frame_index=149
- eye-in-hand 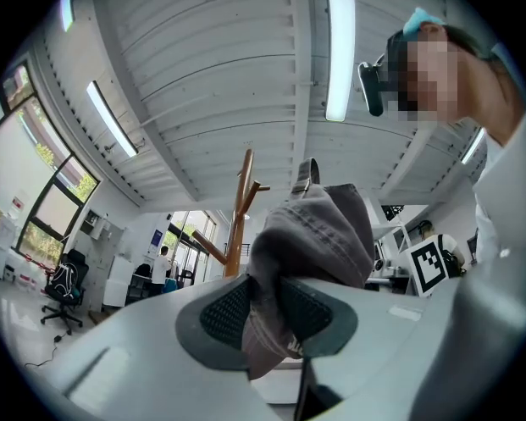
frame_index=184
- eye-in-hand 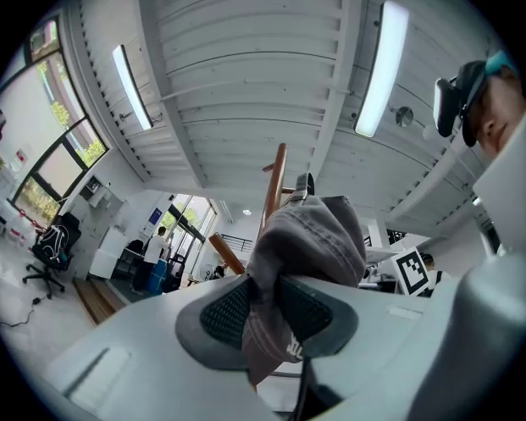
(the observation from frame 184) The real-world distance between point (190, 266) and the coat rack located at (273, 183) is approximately 22.7ft.
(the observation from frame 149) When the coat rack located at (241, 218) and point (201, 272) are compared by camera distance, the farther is point (201, 272).
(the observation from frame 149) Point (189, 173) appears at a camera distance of 6.7ft.
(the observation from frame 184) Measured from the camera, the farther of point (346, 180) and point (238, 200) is point (238, 200).
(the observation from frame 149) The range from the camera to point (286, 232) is 0.3ft.
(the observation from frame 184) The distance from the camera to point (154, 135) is 5.5ft.
